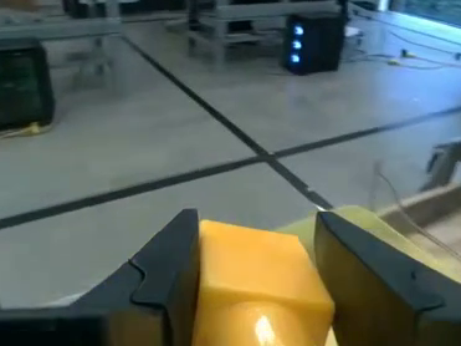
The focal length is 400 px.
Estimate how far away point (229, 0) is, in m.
3.235
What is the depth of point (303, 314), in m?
0.081
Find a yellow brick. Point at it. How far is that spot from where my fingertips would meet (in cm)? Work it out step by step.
Where the fingertips would meet: at (268, 231), depth ≈ 11.0 cm
Yellow brick: at (254, 295), depth ≈ 8.2 cm
Forward = object depth - fingertip depth = 8.2 - 11.0 = -2.8 cm
Right of the fingertips ≈ -0.5 cm
Down from the fingertips ≈ 0.8 cm
Distance = sqrt(forward^2 + right^2 + down^2) = sqrt((-2.8)^2 + (-0.5)^2 + 0.8^2) = 3.0 cm
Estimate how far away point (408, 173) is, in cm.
221.4
